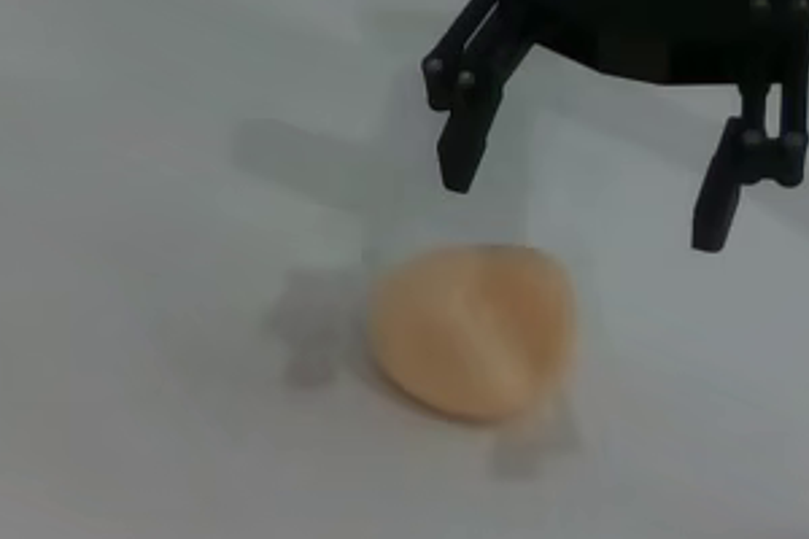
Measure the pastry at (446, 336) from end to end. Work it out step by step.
Real size ≈ 6.5 cm
Edges: (365, 336), (575, 336)
Size in the image = 575 − 365 = 210 px
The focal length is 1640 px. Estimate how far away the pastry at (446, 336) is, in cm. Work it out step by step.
Depth = focal length × real size ÷ size in the image = 1640 × 6.5 ÷ 210 = 50.8 cm
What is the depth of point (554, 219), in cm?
62.4
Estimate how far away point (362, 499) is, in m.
0.449
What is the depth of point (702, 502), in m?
0.485
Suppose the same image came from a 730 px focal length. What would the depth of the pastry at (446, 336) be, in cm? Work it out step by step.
Depth = focal length × real size ÷ size in the image = 730 × 6.5 ÷ 210 = 22.6 cm
